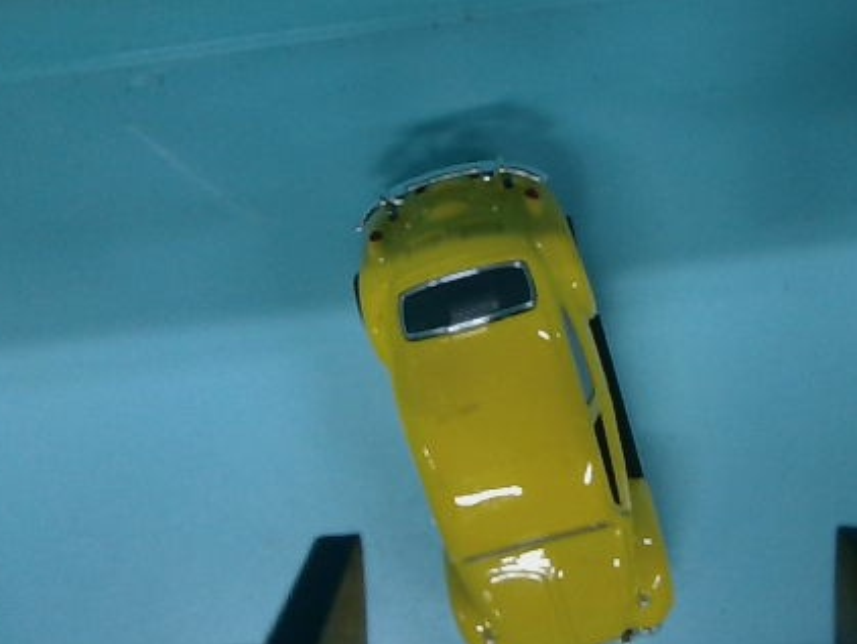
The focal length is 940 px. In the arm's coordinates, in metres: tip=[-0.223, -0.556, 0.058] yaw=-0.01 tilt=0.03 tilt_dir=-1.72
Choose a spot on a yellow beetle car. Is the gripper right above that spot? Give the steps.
Yellow beetle car: at (504, 437)
Spot straight below the gripper: (589, 511)
Offset right in the picture ≈ -0.016 m
Offset up in the picture ≈ 0.017 m
Picture right, in the arm's axes = (cos(yaw), sin(yaw)) = (cos(-0.01), sin(-0.01)) = (1.000, -0.010)
Picture up, in the arm's axes = (-sin(yaw), cos(yaw)) = (0.010, 1.000)
Move = offset right * picture right + offset up * picture up = -0.016 * (1.000, -0.010) + 0.017 * (0.010, 1.000) = (-0.016, 0.017) m
New position = tip + move = (-0.223, -0.556) + (-0.016, 0.017) = (-0.239, -0.539) m
Distance to move = sqrt((-0.016)^2 + 0.017^2) = 0.023 m
Lined up (within 0.02 m)? 0.023 >= 0.02, so no
